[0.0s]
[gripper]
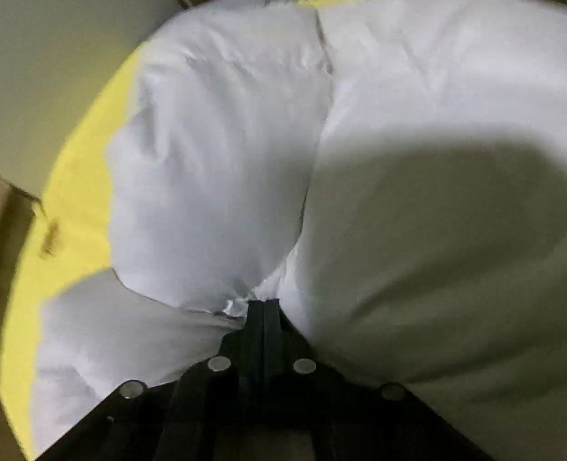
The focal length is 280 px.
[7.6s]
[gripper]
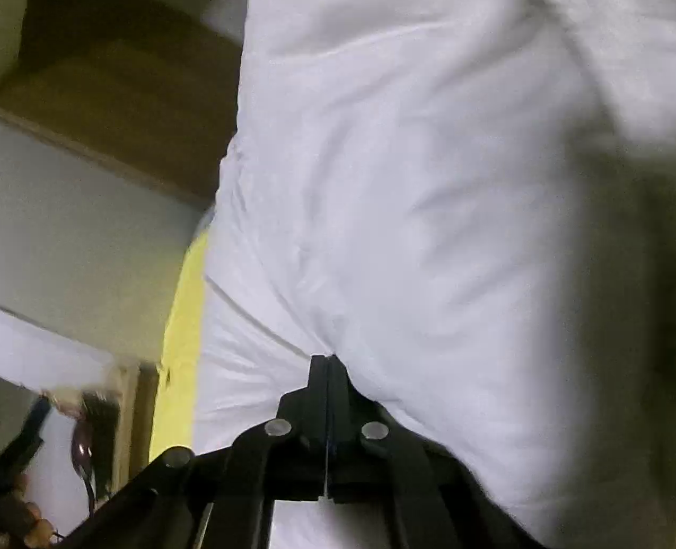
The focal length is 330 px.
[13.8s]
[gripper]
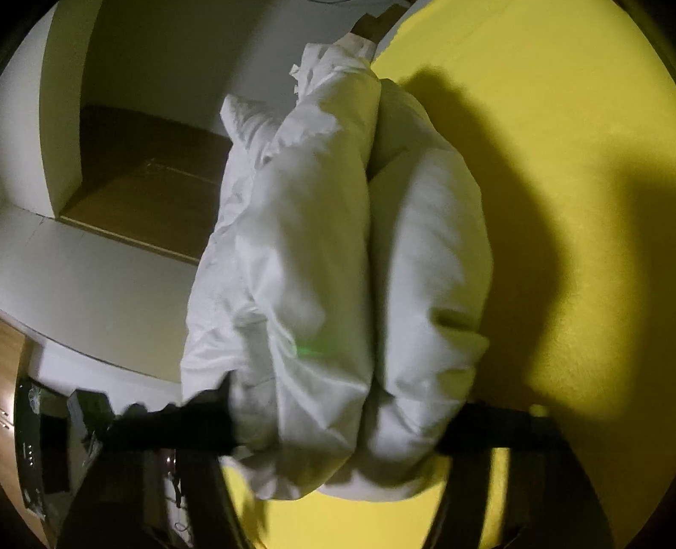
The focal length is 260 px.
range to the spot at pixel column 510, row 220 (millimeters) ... 121
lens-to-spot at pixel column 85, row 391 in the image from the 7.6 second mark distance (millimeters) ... 775
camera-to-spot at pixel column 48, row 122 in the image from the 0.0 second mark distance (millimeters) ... 278
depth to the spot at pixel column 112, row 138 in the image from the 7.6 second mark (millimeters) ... 758
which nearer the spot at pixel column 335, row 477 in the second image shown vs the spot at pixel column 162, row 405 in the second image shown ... spot at pixel column 335, row 477 in the second image shown
